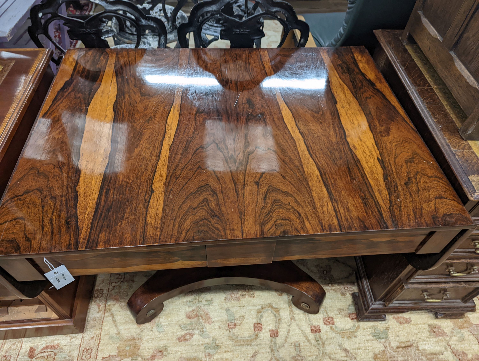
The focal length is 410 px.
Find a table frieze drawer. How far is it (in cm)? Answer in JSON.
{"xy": [129, 260], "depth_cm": 83.4}
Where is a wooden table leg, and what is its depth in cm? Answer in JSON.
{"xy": [222, 276], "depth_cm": 113.8}
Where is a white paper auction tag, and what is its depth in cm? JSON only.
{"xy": [59, 276], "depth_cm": 84.3}
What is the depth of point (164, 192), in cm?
81.9
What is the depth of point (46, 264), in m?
0.810
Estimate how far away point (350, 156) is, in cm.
89.6
